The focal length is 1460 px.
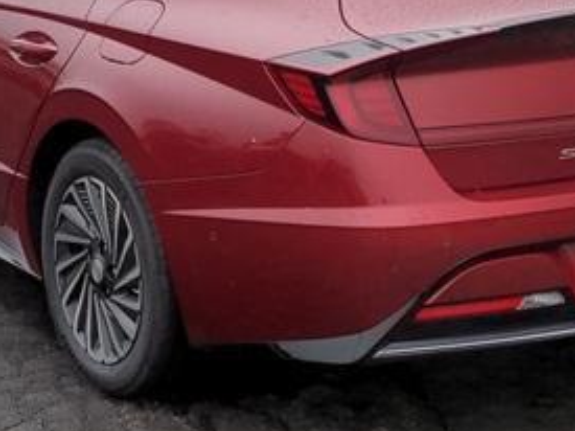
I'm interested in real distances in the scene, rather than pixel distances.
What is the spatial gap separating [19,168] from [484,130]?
1532mm

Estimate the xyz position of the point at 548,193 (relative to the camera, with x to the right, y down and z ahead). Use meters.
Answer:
(0.62, -0.05, 3.43)

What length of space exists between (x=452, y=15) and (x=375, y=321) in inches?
29.3

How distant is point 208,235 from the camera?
3591 mm

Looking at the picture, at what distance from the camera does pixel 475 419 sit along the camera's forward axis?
4011mm

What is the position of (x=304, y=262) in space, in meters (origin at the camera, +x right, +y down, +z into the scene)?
(0.04, 0.11, 3.41)

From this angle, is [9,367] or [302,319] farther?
[9,367]

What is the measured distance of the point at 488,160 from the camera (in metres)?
3.38

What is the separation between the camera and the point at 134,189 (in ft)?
12.4

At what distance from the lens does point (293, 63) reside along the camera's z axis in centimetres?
337

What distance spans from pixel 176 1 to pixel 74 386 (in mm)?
1179

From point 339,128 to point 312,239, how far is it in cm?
27

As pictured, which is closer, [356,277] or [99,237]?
[356,277]

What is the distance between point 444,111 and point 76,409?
4.63 ft

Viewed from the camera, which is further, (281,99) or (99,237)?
(99,237)

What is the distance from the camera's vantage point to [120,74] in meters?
3.81

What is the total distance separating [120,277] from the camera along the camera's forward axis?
400 cm

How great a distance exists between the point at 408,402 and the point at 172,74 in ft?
3.85

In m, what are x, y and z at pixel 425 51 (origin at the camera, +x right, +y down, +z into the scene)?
(0.32, -0.38, 3.33)

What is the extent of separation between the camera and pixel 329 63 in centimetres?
332

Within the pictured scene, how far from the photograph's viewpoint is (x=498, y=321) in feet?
11.3
